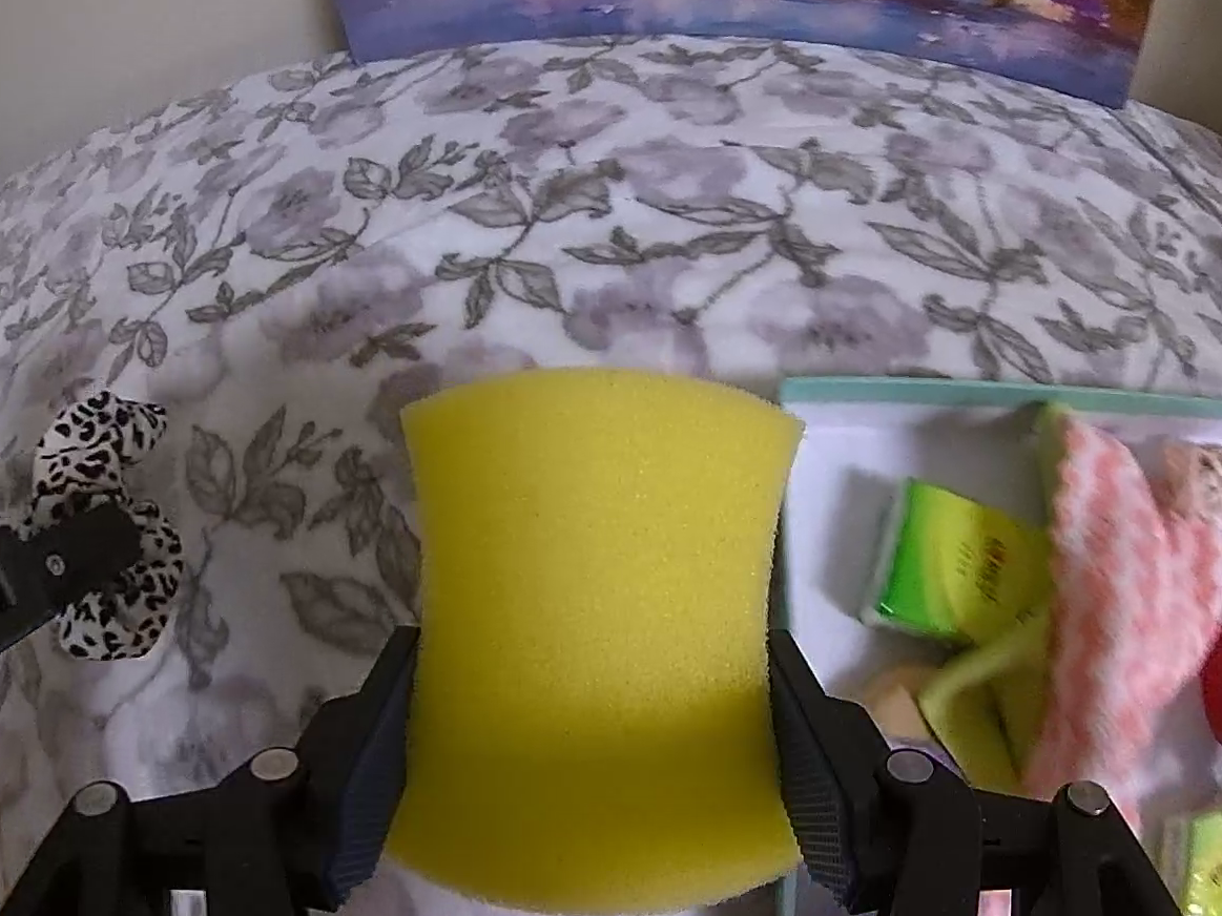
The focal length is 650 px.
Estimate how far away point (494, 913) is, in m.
0.163
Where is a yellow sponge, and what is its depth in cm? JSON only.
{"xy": [593, 758], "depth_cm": 9.0}
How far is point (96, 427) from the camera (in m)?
0.143
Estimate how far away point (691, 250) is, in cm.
26.3
